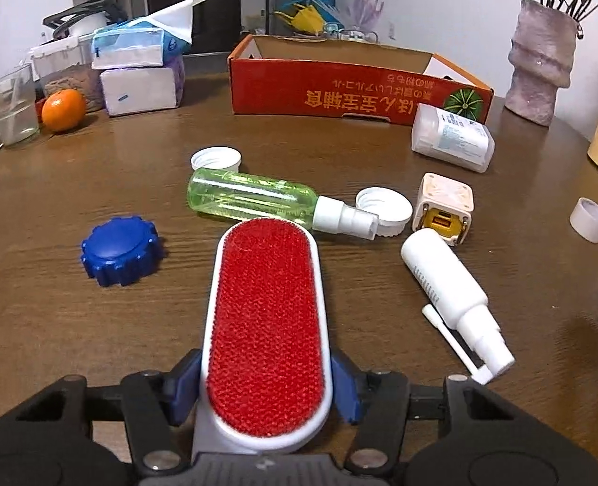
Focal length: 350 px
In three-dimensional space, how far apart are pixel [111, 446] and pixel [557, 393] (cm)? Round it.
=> 24 centimeters.
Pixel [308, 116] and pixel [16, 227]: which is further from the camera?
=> Pixel [308, 116].
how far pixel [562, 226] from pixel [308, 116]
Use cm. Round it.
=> 31 centimeters.
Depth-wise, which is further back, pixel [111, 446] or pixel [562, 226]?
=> Pixel [562, 226].
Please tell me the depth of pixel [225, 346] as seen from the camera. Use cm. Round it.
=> 13 centimeters.
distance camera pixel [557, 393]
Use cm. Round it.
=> 15 centimeters.
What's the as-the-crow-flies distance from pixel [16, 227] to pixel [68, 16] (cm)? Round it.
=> 37 centimeters.
